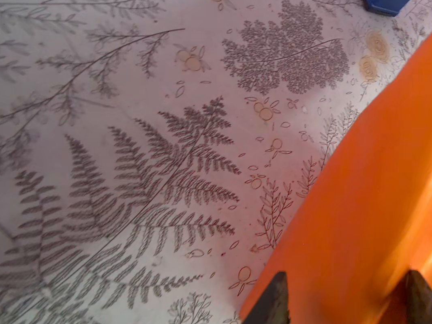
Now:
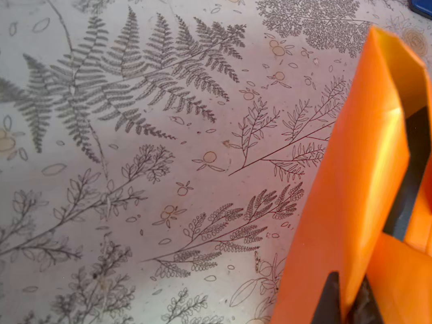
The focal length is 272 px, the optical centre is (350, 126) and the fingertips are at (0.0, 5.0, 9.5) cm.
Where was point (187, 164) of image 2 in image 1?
[226, 295]
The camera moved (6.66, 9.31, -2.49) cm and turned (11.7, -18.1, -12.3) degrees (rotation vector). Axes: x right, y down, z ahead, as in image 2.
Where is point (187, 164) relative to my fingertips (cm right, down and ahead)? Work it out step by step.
In image 1: (226, 295)
Lens distortion: small
Without the rotation = (226, 295) rotated by (-11.7, 18.1, 12.3) degrees = (270, 333)
Parallax in y = 333 − 164 = 169 px
Pixels from centre = 333 − 126 = 207 px
Depth = (focal length × move down − pixels from centre × move ahead) / parallax = (272 × 9.31 − 207 × (-2.49)) / 169 = (2532.32 − (-515.43)) / 169 = 3047.75 / 169 = 18.0 cm
Right of the camera ≈ -10.8 cm
Down from the camera ≈ 2.3 cm
Offset = (right, down, depth) − fingertips = (-10.8, 2.3, 18.0) − (0.0, 5.0, 9.5) = (-10.8, -2.7, 8.5) cm
Between the fingers? no
